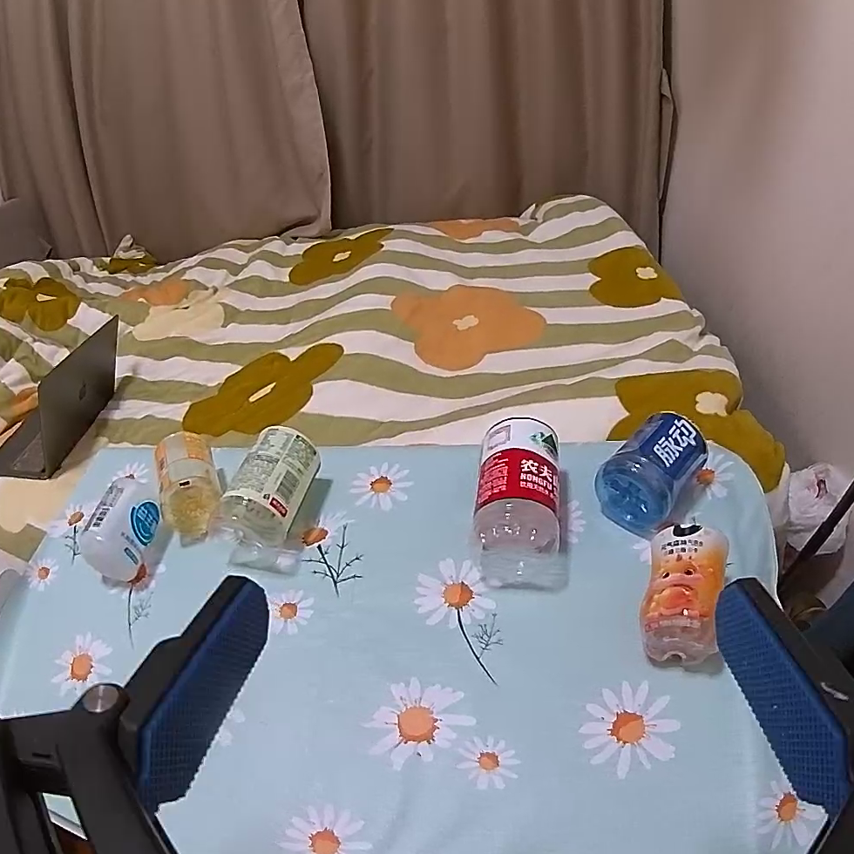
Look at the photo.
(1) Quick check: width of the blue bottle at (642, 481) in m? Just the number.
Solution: 0.059
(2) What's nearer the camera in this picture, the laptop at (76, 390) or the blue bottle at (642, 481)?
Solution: blue bottle
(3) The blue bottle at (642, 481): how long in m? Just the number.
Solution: 0.101
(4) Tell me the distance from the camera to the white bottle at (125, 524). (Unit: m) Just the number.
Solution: 0.368
